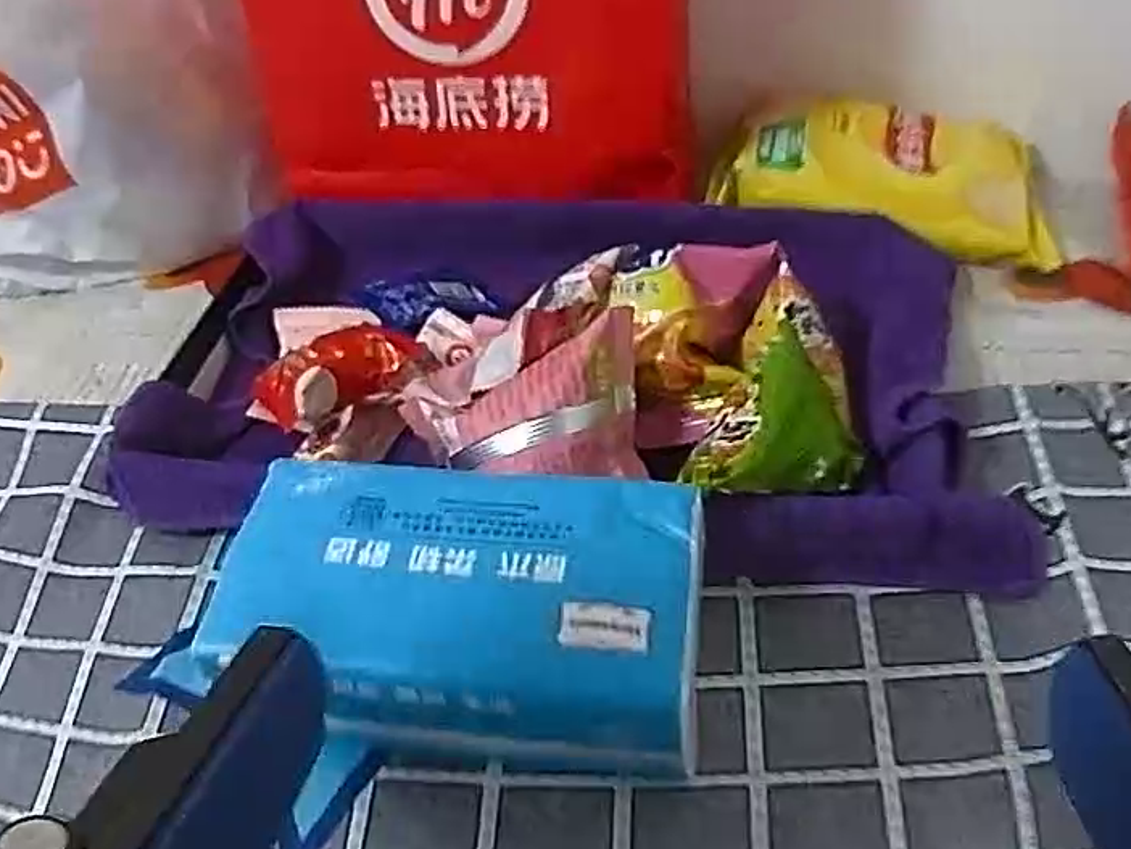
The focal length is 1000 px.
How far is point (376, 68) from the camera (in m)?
0.470
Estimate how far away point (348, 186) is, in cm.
51.4
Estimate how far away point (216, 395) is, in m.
0.428
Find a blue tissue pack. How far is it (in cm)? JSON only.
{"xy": [476, 616], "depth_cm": 28.0}
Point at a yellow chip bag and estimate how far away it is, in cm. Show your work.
Position in the image: (959, 179)
Edge pixels: (740, 136), (1038, 207)
Apparent size = sqrt((1038 - 740)^2 + (207 - 136)^2) = 306 px
Physical size: about 16.7 cm
Depth = focal length * physical size / apparent size = 1000 * 16.7 / 306 = 54.6 cm
